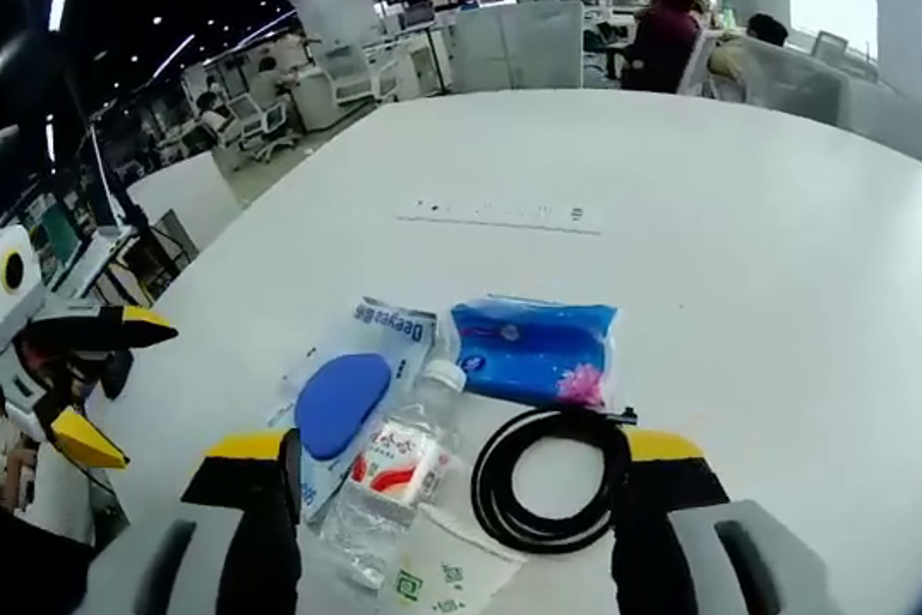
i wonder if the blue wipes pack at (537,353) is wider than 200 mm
no
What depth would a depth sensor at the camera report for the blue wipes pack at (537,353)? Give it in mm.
Approximately 286 mm.
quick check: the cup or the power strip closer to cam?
The cup, I think.
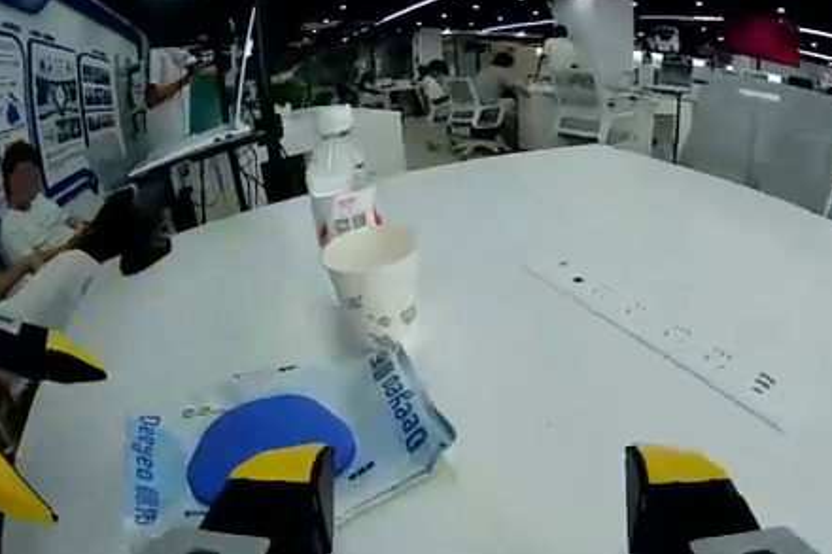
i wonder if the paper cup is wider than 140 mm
no
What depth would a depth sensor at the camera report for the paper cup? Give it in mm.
Approximately 310 mm.
